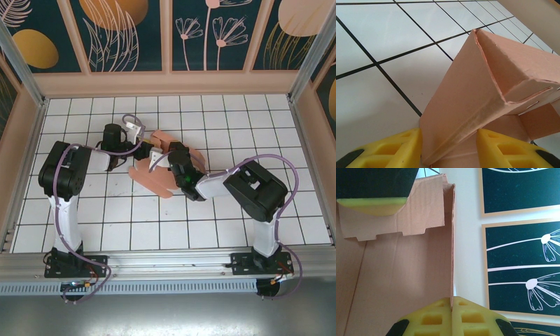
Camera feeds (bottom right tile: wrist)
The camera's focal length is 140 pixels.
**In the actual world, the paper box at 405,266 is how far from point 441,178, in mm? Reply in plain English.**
Straight-line distance, the paper box at 405,266 to point 441,178: 85 mm.

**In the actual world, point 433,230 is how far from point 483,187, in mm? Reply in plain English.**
Straight-line distance, point 433,230 to point 483,187: 326 mm.

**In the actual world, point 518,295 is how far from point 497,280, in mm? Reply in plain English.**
Straight-line distance, point 518,295 to point 497,280: 89 mm.

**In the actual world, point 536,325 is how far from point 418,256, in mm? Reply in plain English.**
Straight-line distance, point 536,325 to point 418,256: 547 mm.

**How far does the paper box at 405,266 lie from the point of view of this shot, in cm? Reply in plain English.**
The paper box at 405,266 lies at roughly 13.6 cm from the camera.

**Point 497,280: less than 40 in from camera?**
Yep

